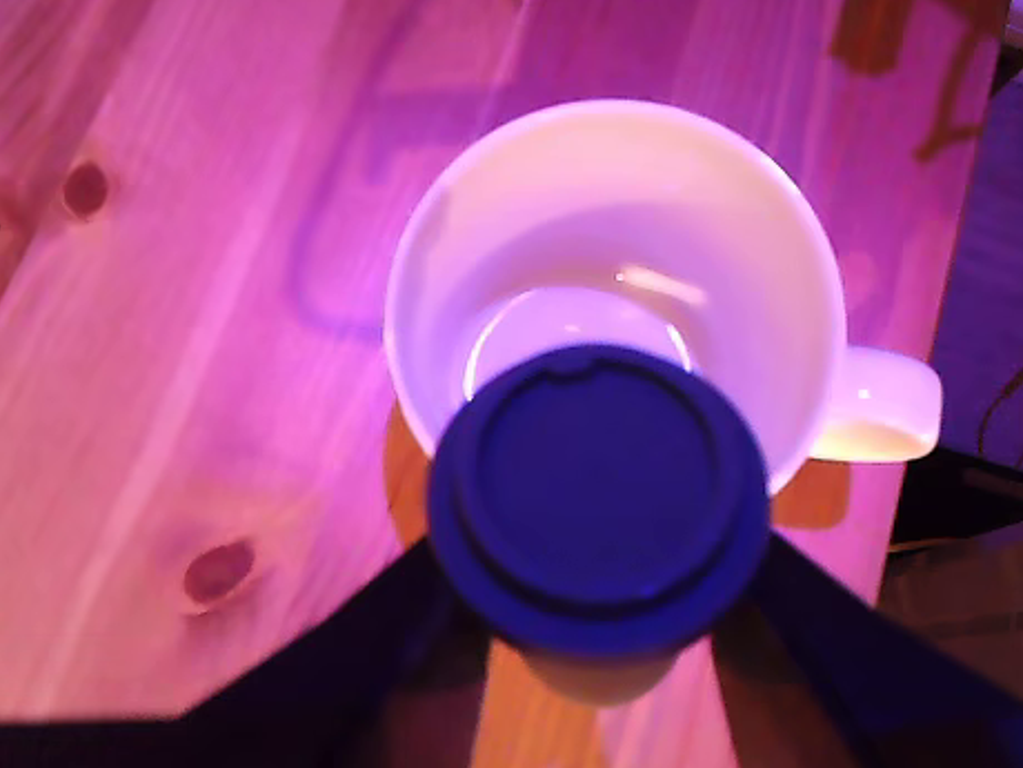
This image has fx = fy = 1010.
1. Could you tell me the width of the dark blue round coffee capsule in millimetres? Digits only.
29
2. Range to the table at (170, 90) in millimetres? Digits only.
268
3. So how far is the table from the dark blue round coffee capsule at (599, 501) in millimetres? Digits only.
222
